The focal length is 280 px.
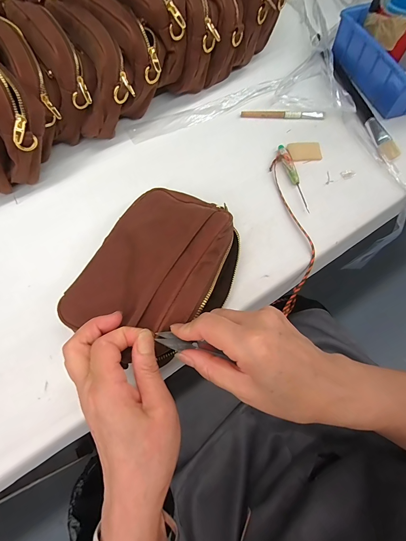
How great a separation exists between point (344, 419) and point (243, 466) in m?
0.256

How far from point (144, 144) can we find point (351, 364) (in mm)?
398

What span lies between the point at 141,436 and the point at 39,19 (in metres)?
0.495

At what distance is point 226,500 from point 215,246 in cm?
34.4

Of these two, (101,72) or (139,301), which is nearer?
(139,301)

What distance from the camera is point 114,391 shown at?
0.193 meters

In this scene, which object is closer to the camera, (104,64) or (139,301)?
(139,301)

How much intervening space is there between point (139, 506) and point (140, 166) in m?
0.392

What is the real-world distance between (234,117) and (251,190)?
14.5 centimetres

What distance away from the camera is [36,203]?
39.0cm

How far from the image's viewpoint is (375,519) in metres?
0.219

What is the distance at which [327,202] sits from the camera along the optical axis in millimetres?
374

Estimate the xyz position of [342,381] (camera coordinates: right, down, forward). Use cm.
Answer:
(10.3, 8.1, 20.6)

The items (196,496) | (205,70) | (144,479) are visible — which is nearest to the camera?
(144,479)

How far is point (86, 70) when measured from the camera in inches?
14.13

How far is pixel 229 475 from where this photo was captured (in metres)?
0.388

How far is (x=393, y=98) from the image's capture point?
16.06 inches

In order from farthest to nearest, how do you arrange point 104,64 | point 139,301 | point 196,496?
1. point 196,496
2. point 104,64
3. point 139,301

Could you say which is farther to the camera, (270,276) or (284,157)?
(284,157)

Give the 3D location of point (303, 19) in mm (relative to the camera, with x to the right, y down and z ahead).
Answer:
(197, -490, 548)

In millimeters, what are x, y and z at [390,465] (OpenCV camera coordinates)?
(172, 179, 257)

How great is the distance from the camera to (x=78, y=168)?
416mm

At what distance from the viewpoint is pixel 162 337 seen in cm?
23.9
